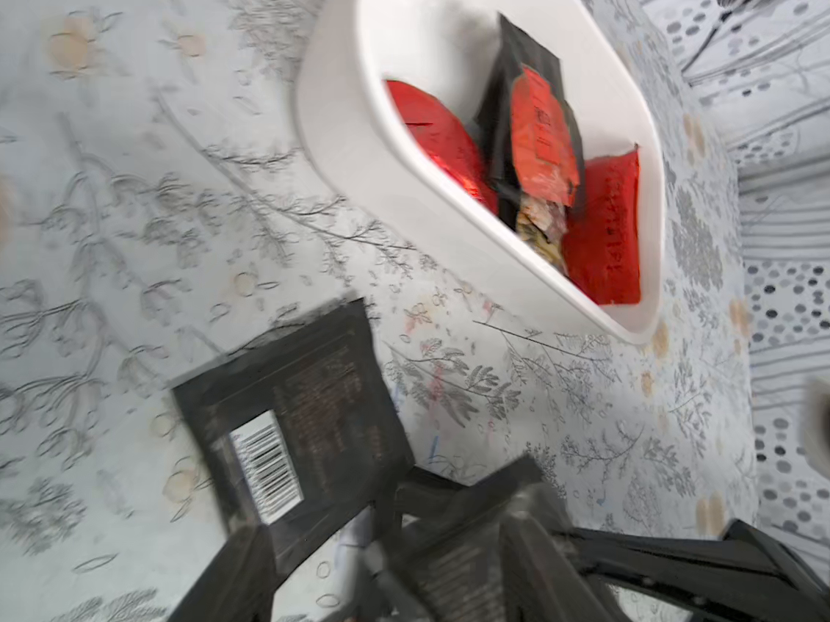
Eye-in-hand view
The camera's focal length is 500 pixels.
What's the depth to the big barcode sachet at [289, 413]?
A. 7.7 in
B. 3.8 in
A
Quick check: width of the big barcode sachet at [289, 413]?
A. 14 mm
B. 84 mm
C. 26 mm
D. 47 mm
B
